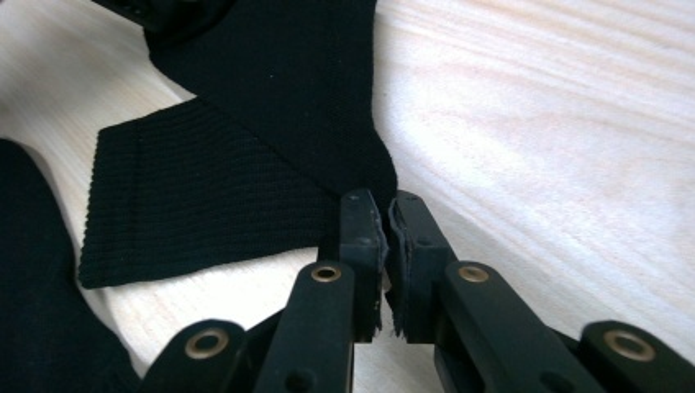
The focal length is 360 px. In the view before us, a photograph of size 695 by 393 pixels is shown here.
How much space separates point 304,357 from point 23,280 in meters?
0.158

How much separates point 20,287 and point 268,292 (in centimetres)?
11.1

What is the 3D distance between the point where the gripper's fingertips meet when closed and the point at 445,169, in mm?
29

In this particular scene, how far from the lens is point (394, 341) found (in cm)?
10.1

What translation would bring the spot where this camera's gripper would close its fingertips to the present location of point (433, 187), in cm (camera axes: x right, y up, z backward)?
(1.9, 1.1, -0.3)

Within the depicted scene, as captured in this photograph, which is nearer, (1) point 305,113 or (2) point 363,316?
(2) point 363,316

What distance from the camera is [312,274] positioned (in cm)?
7.1

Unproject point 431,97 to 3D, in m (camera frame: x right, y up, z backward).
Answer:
(0.031, 0.036, -0.126)

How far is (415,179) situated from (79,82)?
0.610ft

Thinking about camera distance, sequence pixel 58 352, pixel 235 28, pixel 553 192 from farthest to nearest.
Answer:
1. pixel 235 28
2. pixel 58 352
3. pixel 553 192

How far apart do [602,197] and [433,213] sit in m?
0.048

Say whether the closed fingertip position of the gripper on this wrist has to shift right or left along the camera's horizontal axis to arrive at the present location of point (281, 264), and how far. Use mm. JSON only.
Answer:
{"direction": "left", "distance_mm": 28}

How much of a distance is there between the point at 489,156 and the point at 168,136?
125mm

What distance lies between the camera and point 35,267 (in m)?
0.146

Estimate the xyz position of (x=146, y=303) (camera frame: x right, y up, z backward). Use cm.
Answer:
(-7.4, -3.9, -13.1)

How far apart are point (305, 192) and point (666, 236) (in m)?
0.100

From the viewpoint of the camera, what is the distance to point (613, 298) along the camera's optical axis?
93 mm

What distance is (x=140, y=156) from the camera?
144 mm

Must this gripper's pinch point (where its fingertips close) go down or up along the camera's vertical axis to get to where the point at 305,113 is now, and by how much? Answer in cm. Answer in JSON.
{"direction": "up", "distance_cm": 3.7}

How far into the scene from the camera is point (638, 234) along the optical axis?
96 millimetres

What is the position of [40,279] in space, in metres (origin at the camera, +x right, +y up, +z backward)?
(-0.124, -0.033, -0.143)

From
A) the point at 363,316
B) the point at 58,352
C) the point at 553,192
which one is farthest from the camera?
the point at 58,352

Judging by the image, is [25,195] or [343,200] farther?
[25,195]

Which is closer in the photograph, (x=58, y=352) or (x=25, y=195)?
(x=58, y=352)

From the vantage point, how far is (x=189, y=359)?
5.3 cm

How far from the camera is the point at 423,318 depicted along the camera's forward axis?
0.077 meters

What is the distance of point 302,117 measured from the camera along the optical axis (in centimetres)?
12.4
